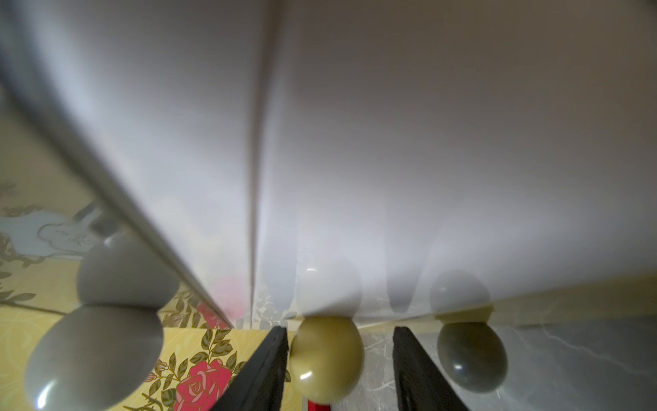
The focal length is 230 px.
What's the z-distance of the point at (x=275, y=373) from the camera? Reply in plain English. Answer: Its depth is about 8.1 centimetres.
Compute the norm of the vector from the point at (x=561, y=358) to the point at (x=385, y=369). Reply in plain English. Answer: Roughly 16.8 centimetres in a straight line.
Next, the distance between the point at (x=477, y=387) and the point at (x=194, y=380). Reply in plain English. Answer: Roughly 67.8 centimetres.
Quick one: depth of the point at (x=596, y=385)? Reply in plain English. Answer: Roughly 9.5 centimetres from the viewpoint.
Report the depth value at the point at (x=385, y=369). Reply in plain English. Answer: 23.8 centimetres or so.
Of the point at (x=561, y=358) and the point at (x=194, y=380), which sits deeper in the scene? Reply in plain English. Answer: It's the point at (x=194, y=380).
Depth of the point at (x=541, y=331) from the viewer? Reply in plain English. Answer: 11.5 centimetres, roughly.
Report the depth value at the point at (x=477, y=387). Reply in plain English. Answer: Maybe 10.2 centimetres.
